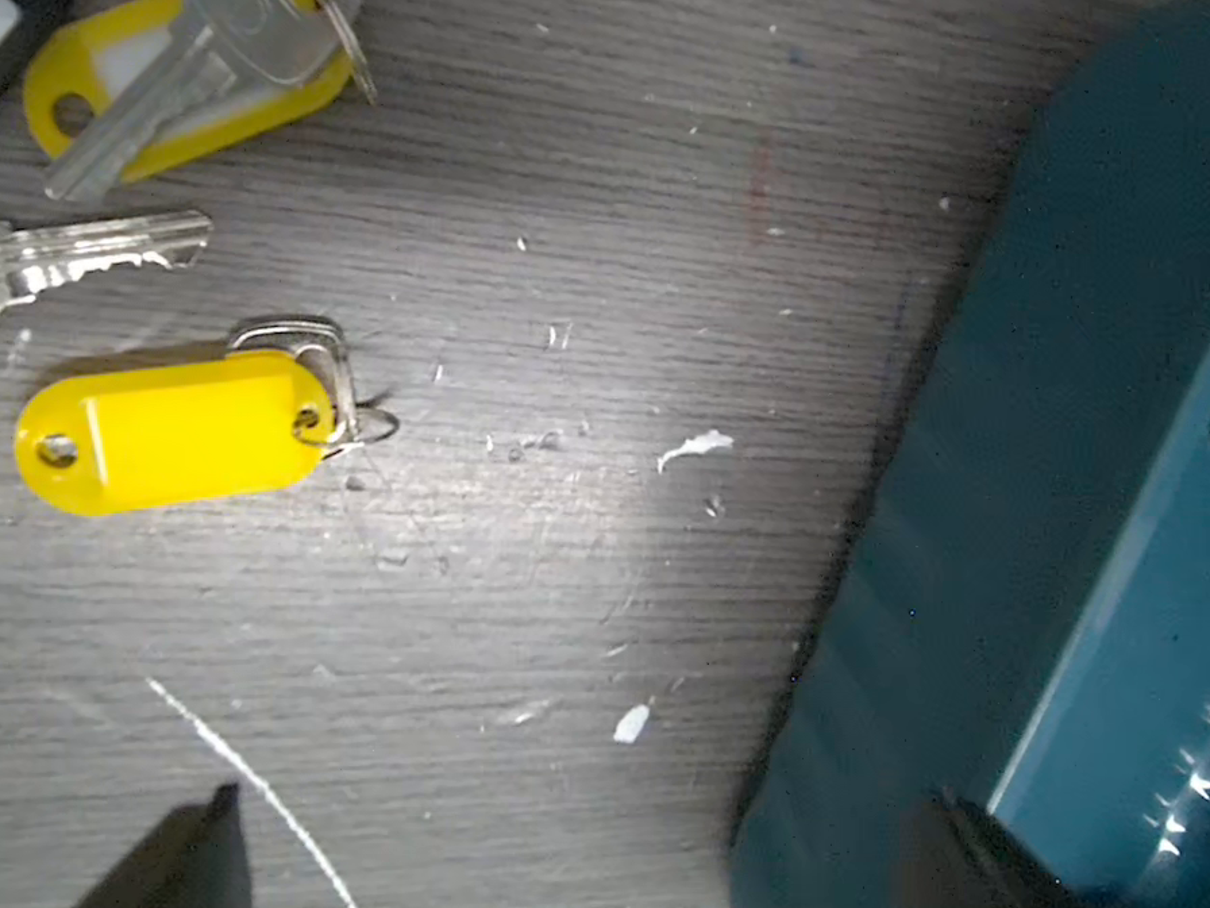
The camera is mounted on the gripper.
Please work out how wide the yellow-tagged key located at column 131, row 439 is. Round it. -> That'd be about 2 centimeters.
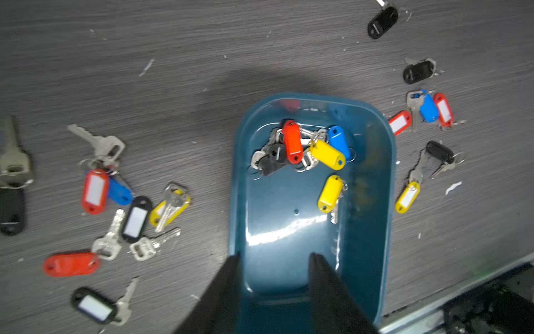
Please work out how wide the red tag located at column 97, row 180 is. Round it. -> That'd be about 2 centimeters.
